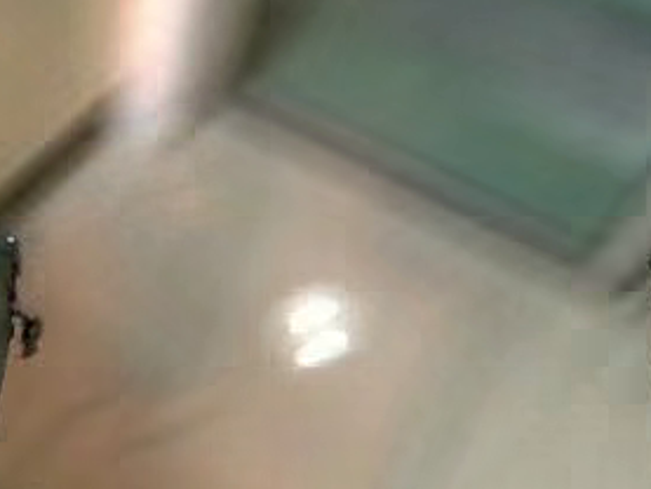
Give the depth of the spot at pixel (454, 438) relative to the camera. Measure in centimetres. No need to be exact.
97 centimeters
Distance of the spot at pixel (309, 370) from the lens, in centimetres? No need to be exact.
99 centimeters
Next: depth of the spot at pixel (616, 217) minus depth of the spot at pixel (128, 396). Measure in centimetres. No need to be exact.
19 centimeters
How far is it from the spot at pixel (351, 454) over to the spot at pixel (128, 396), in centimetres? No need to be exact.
22 centimeters
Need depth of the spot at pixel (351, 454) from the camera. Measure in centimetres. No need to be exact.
93 centimeters
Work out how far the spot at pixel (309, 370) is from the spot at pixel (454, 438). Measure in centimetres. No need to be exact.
16 centimeters
